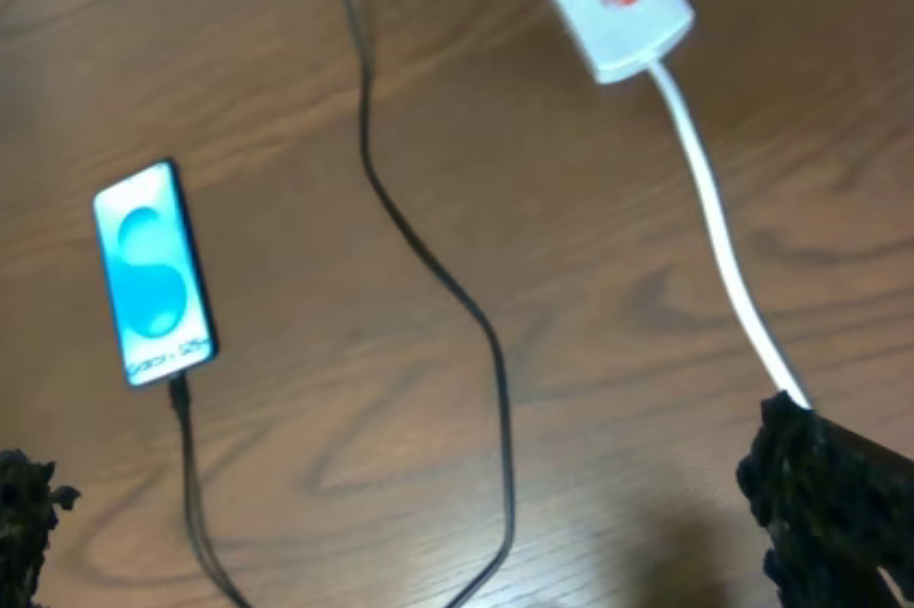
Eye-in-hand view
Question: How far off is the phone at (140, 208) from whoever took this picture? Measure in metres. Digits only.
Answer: 0.534

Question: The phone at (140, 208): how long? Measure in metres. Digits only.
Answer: 0.155

